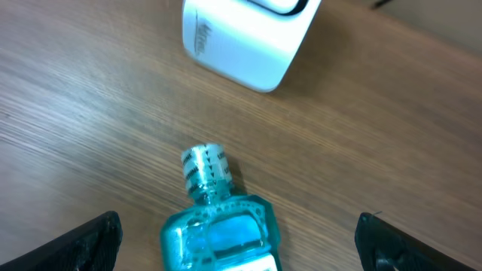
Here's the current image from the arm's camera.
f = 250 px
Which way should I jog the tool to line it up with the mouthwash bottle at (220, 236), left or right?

left

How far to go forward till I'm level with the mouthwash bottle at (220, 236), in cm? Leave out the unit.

3.6

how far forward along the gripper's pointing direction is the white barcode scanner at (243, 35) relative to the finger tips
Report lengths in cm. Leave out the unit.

11.2

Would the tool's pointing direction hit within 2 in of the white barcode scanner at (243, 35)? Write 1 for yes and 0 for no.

0

